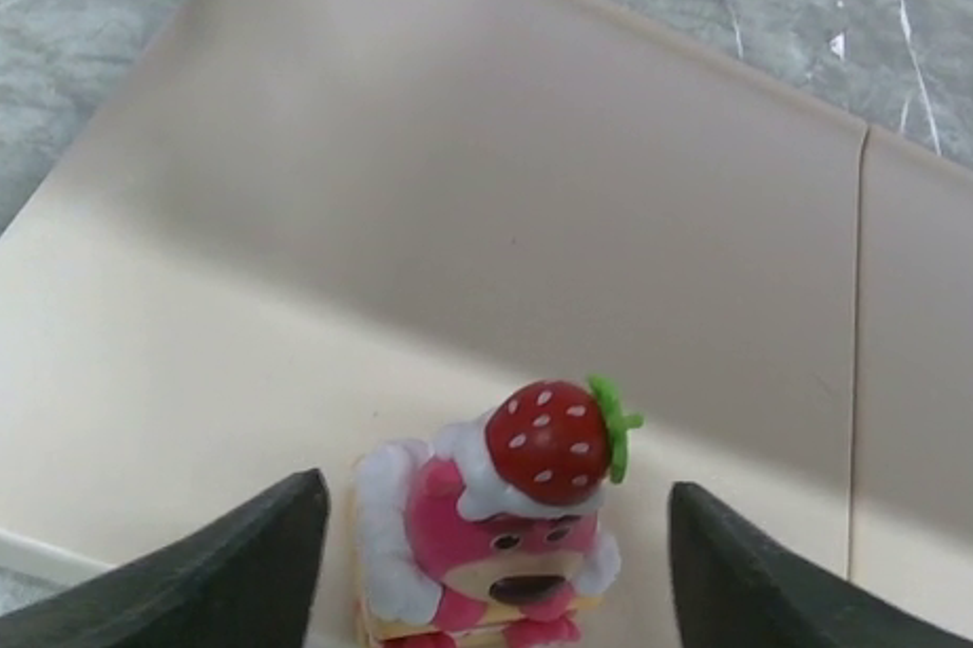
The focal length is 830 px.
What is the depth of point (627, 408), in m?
0.224
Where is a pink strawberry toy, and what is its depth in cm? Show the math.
Location: (484, 547)
Edges: (358, 532), (598, 521)
Size in the image = √((598 − 358)² + (532 − 521)²) = 240 px
True size ≈ 4.7 cm
Depth = focal length × true size ÷ size in the image = 830 × 4.7 ÷ 240 = 16.3 cm
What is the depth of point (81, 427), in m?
0.177
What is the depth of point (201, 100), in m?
0.224
